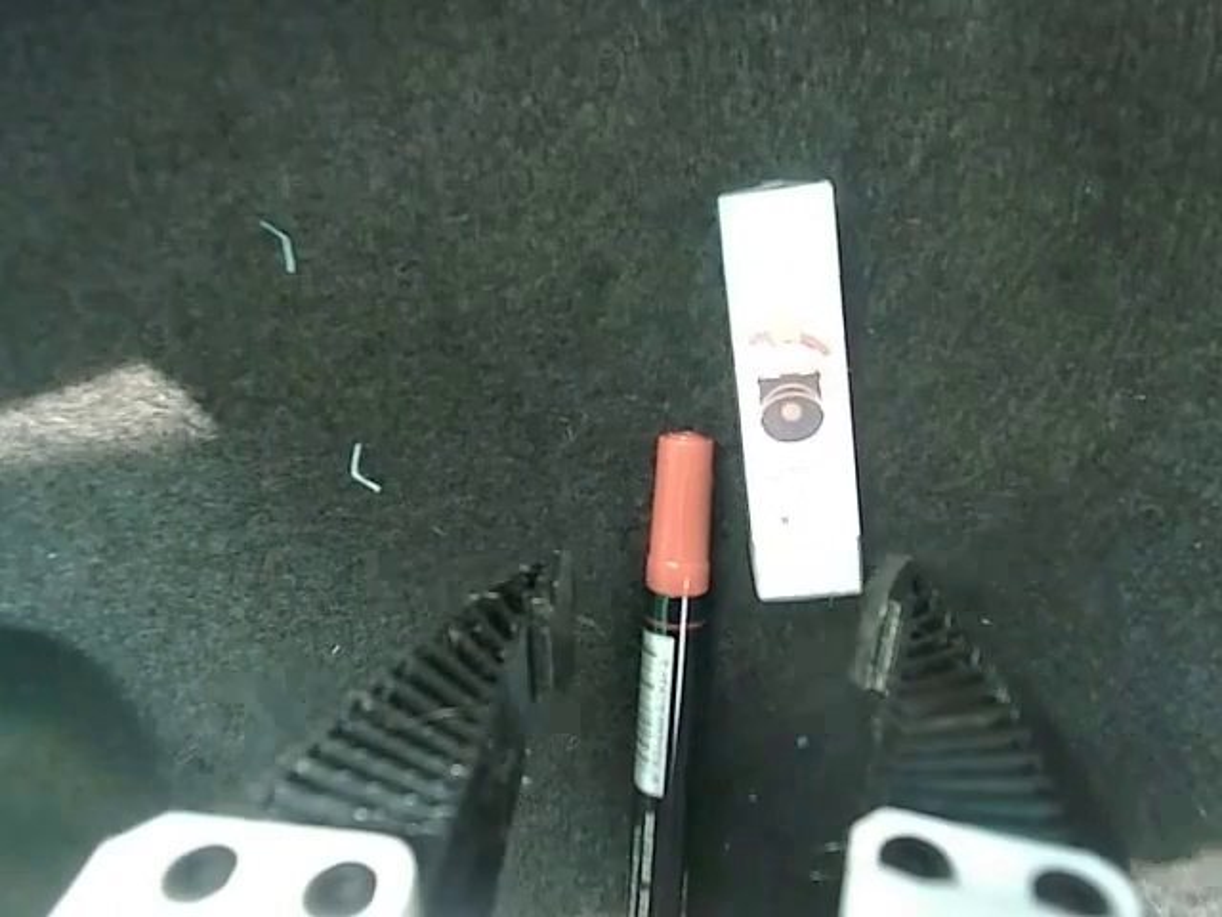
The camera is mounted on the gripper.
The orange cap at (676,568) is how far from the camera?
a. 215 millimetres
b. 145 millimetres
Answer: b. 145 millimetres
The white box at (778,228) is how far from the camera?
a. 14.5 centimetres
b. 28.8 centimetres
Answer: a. 14.5 centimetres
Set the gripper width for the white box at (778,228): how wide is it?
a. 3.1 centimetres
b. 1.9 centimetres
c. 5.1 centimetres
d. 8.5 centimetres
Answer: b. 1.9 centimetres
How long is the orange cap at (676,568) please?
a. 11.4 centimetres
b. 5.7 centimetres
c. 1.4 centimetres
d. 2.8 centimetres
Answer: d. 2.8 centimetres
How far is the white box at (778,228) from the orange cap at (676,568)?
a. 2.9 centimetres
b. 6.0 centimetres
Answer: b. 6.0 centimetres
